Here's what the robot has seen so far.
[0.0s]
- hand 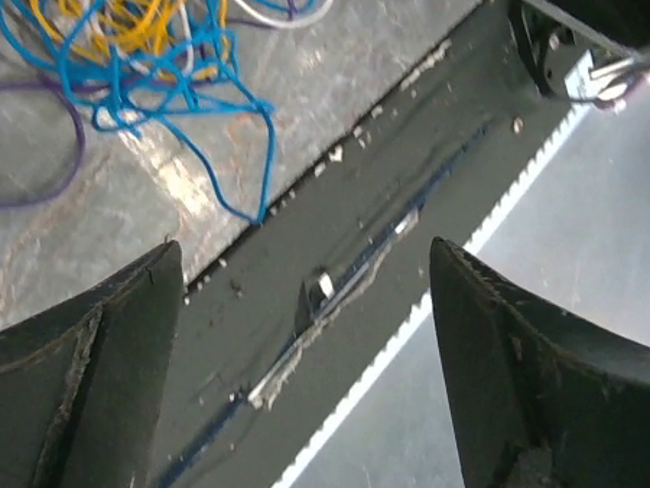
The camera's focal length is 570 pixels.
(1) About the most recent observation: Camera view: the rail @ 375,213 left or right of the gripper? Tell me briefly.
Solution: That's right.
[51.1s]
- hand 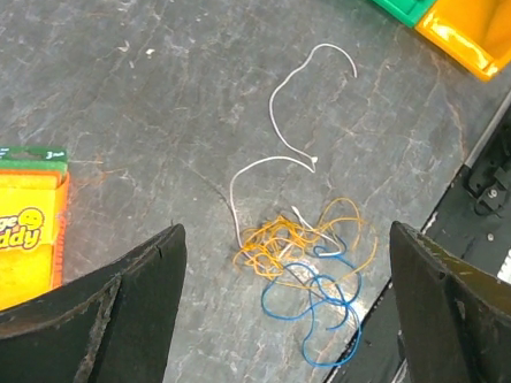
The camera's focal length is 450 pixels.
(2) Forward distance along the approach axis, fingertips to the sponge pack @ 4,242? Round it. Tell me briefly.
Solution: 9 cm more.
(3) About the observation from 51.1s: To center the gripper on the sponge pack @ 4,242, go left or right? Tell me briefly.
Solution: Going by the photo, left.
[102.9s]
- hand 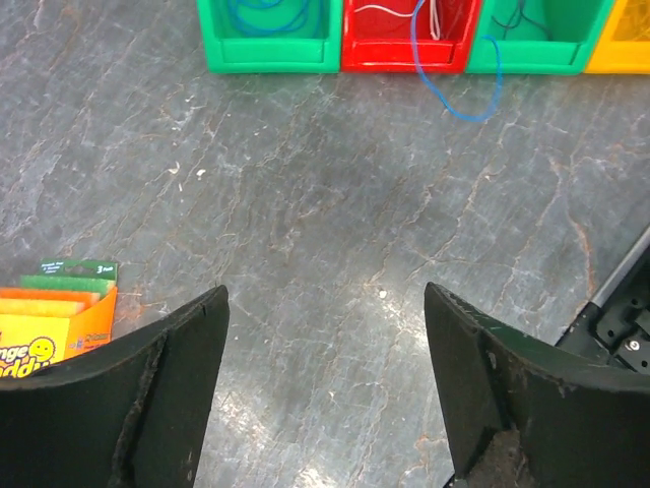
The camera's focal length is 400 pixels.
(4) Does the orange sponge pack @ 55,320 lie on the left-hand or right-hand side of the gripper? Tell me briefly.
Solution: Left for the orange sponge pack @ 55,320.
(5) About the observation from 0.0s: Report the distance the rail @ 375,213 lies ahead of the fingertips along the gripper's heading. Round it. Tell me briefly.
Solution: Roughly 10 cm.
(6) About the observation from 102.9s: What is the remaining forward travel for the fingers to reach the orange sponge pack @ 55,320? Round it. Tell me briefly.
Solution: The orange sponge pack @ 55,320: 6 cm.
